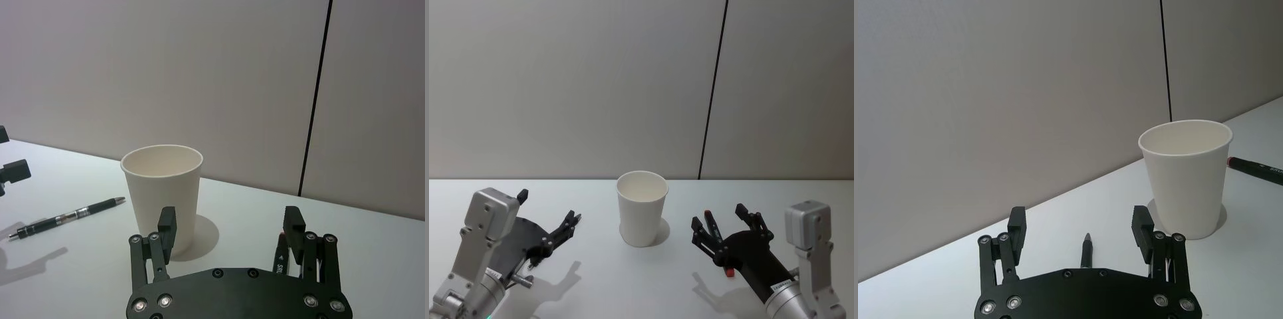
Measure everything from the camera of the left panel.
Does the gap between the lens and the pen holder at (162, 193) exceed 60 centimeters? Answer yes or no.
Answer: No.
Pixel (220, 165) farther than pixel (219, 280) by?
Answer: Roughly 36.0 centimeters.
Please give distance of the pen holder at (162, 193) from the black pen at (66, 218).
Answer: Roughly 18.9 centimeters.
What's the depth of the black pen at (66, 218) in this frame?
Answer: Roughly 35.8 centimeters.
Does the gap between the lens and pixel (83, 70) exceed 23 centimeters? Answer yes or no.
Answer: Yes.
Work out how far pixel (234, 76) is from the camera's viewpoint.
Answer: Roughly 40.1 centimeters.
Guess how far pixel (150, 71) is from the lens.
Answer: Roughly 45.1 centimeters.
